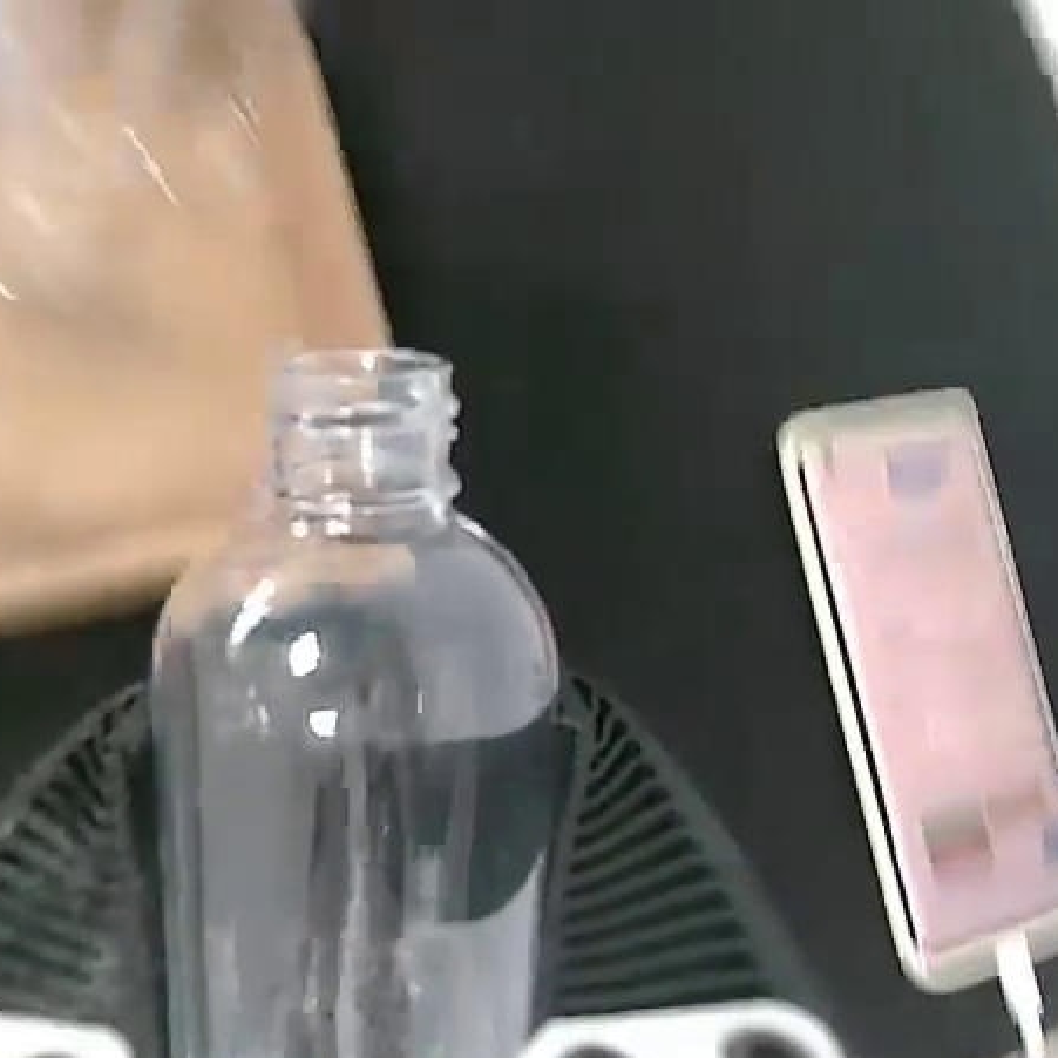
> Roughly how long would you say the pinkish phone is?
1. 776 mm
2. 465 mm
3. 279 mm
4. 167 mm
4. 167 mm
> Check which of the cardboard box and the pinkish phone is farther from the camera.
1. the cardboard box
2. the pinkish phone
2. the pinkish phone
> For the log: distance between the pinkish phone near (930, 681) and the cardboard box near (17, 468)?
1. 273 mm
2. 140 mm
1. 273 mm
